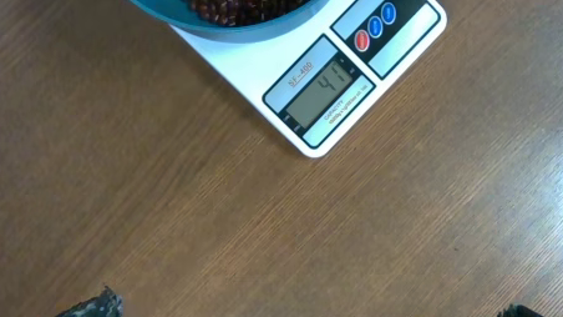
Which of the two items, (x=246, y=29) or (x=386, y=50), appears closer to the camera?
(x=246, y=29)

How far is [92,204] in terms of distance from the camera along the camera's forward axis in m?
0.329

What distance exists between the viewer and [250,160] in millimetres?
321

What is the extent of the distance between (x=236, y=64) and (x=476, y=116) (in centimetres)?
19.0

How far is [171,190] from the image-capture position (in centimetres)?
32.5

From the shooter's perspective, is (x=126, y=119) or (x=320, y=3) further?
(x=126, y=119)

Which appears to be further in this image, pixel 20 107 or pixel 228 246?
pixel 20 107

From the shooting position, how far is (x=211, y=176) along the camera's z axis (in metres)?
0.323

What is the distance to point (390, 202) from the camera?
0.308 meters

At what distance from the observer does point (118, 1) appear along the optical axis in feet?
1.133

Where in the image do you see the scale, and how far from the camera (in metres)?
(328,80), 0.303 metres

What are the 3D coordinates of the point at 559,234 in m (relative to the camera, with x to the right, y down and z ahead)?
(0.217, 0.058, 0.293)

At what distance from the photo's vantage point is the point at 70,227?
32.9cm

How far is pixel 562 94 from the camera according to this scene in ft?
0.999

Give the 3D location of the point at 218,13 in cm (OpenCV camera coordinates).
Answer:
(-4.3, -10.0, 29.1)

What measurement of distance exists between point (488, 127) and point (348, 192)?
122 mm

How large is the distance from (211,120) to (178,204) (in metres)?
0.070

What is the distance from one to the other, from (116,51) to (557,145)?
0.359 meters
